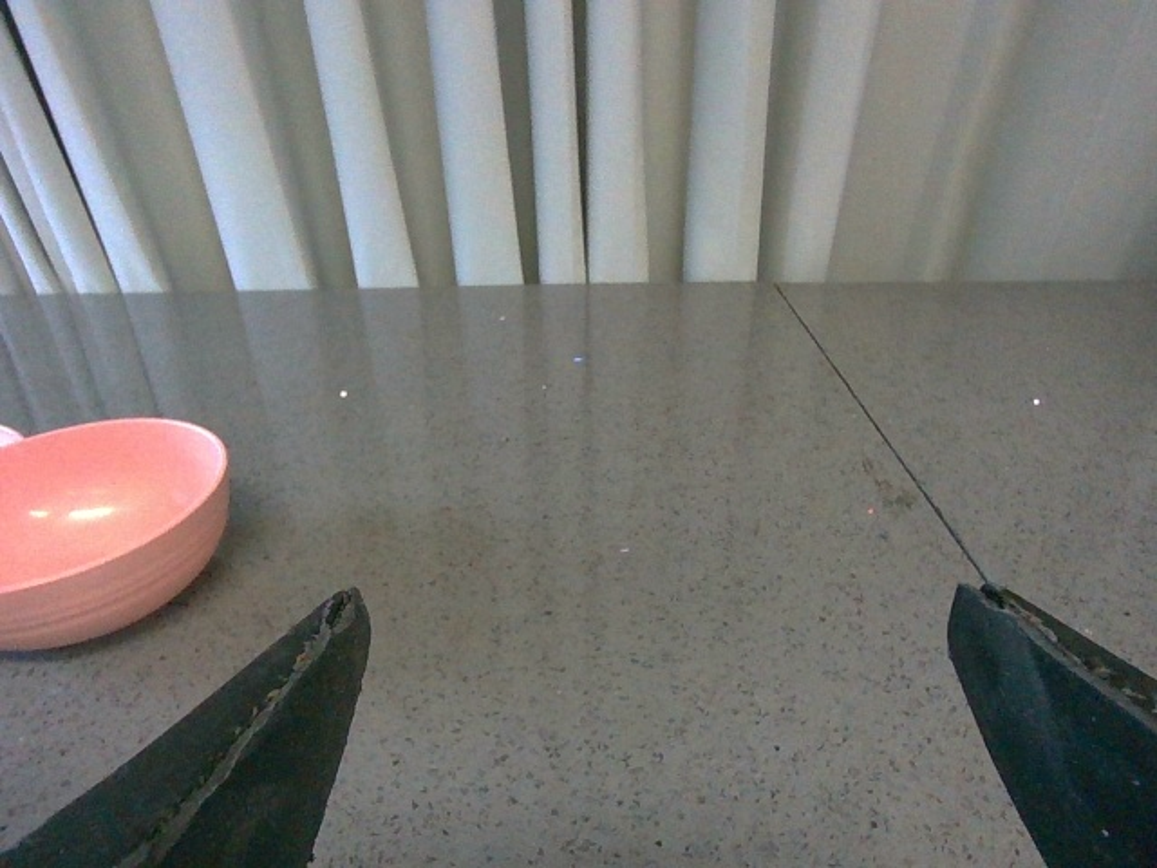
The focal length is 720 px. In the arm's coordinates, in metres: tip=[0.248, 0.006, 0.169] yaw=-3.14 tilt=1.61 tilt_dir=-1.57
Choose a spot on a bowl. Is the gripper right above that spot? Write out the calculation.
Bowl: at (114, 507)
Where the gripper would land: below the picture
Error right in the picture ≈ -0.252 m
Error up in the picture ≈ 0.230 m
Picture right, in the arm's axes = (cos(yaw), sin(yaw)) = (cos(-3.14), sin(-3.14)) = (-1.000, -0.002)
Picture up, in the arm's axes = (-sin(yaw), cos(yaw)) = (0.002, -1.000)
Move = error right × picture right + error up × picture up = -0.252 × (-1.000, -0.002) + 0.230 × (0.002, -1.000) = (0.252, -0.229) m
New position = tip + move = (0.248, 0.006) + (0.252, -0.229) = (0.500, -0.223) m
Distance to move = √(0.252² + (-0.229)²) = 0.341 m
Lined up (within 0.02 m)? 0.341 ≥ 0.02, so no
